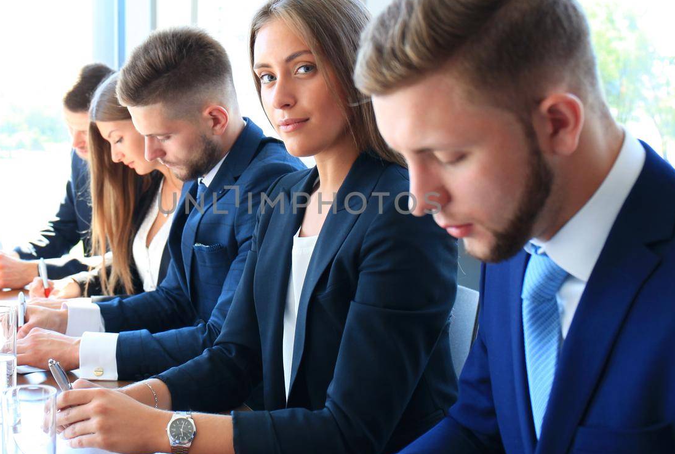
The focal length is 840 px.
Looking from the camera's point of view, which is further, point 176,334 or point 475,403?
point 176,334

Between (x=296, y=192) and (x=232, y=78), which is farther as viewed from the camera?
(x=232, y=78)

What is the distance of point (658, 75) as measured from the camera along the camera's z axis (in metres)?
3.20

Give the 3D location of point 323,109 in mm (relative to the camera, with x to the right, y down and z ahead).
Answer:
(-28, -232, 1645)

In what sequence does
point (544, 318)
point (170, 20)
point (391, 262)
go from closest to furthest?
point (544, 318) → point (391, 262) → point (170, 20)

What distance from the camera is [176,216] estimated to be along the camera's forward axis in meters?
2.34

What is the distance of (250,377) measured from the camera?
1660mm

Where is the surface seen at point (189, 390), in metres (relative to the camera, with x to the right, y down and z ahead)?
(-0.27, 0.30, 1.53)

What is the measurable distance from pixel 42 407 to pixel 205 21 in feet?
11.3

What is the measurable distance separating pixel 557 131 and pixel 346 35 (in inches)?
30.2

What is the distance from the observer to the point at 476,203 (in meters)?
1.01

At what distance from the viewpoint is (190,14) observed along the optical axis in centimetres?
427

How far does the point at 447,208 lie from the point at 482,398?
0.39 metres

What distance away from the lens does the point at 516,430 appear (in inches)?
45.5

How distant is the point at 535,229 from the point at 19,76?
4.30 metres

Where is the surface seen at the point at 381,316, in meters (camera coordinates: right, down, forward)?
(0.07, 0.15, 1.38)

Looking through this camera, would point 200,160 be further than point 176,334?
Yes

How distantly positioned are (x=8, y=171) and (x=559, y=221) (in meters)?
4.30

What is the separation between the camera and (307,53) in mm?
1671

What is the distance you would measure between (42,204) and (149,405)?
3790 mm

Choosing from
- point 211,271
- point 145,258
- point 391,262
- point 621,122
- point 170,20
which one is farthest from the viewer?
point 170,20

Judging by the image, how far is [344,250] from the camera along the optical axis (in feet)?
4.87

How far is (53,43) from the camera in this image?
191 inches
